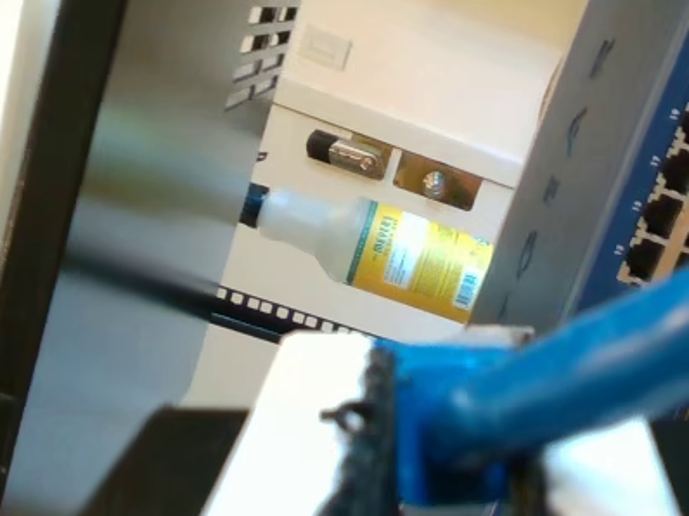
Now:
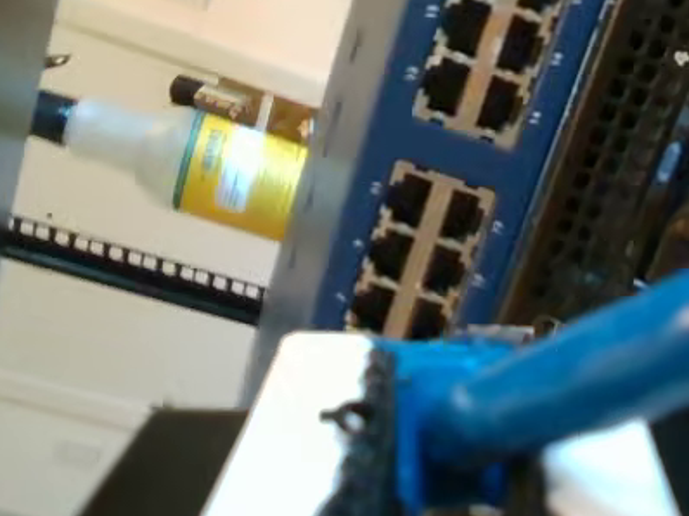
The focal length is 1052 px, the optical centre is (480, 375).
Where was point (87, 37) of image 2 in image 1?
hidden
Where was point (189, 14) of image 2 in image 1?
[328, 74]
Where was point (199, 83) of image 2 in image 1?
[335, 139]
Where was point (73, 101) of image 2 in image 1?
[266, 189]
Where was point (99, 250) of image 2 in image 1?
[269, 311]
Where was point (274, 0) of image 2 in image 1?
[408, 62]
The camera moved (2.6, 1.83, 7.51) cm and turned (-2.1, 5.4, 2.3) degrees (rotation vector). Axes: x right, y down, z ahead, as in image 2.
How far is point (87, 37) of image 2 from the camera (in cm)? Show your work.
In image 1: hidden, so can't triangulate
Estimated depth ≈ 250.7 cm
